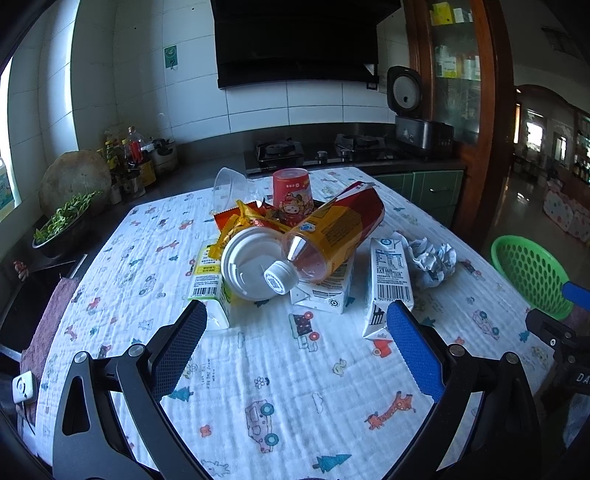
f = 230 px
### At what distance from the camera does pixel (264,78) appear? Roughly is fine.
93 cm

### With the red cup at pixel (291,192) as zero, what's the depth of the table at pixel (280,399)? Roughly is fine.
-16 cm

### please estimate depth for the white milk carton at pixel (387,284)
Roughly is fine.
20 cm

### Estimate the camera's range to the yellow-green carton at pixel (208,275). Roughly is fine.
25 cm

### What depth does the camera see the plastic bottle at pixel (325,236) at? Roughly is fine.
22 cm

